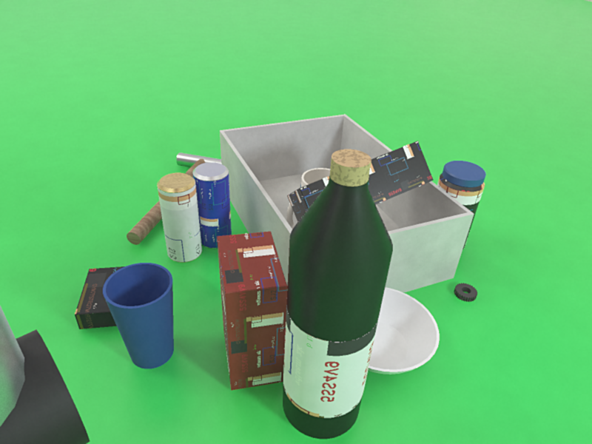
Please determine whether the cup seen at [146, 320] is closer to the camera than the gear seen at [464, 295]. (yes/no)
yes
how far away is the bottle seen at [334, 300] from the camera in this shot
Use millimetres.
370
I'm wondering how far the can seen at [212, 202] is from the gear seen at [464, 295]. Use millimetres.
395
